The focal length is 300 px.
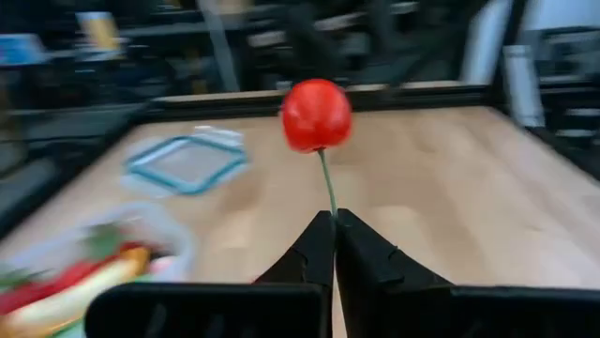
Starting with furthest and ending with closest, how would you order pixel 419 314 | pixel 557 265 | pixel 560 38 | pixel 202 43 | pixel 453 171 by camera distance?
pixel 560 38, pixel 202 43, pixel 453 171, pixel 557 265, pixel 419 314

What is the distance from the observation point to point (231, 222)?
352 mm

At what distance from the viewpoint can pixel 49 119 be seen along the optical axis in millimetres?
3040

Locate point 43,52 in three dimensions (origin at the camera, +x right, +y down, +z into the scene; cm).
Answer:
(-147.2, -68.1, 170.6)

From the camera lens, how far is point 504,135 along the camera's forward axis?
19.50 inches

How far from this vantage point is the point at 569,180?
38.2 centimetres

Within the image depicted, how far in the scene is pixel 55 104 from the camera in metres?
3.222

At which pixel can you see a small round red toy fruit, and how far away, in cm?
(317, 115), 9.3 cm

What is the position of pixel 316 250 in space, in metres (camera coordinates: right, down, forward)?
(0.003, 0.019, 0.073)

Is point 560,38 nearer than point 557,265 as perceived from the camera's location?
No

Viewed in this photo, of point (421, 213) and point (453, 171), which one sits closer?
point (421, 213)

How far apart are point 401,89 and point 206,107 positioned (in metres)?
0.415

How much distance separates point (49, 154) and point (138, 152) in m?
0.147

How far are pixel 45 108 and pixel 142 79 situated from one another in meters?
1.390

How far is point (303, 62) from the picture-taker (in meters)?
0.303

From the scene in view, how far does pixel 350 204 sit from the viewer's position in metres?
0.366

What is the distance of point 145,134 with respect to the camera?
1.891ft

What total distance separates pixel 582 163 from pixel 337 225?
484 mm
